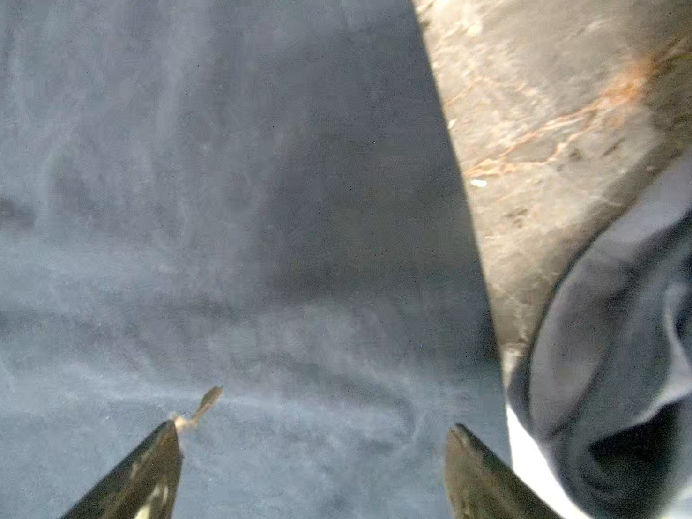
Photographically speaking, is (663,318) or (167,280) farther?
(167,280)

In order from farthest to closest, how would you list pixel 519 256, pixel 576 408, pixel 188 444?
pixel 188 444
pixel 519 256
pixel 576 408

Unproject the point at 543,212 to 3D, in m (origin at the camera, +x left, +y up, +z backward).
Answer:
(-0.069, 0.016, -0.118)

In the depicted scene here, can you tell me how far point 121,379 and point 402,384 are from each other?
0.130 metres

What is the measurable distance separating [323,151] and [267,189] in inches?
1.03

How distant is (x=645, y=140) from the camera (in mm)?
111

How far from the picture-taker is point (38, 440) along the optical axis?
15.3 centimetres

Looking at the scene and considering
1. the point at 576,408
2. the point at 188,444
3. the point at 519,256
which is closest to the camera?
the point at 576,408

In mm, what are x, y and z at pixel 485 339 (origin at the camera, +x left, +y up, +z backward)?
(-52, -29, -126)

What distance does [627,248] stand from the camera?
10.8cm

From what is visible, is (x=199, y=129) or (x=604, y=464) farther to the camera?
(x=199, y=129)

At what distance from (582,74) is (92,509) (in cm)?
17.1

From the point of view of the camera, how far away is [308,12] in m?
0.113

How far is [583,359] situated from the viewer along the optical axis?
0.102 m

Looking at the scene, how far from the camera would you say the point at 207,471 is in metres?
0.147

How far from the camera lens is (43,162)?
0.423 ft

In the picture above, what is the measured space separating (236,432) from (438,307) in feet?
0.342

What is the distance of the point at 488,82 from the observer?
0.370 feet

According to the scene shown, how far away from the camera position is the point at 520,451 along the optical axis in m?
0.132

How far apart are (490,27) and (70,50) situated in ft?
0.540

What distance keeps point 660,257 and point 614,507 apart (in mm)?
68

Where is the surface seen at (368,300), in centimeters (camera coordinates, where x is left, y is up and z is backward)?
(-0.8, -1.5, -12.8)

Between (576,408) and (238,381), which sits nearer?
(576,408)
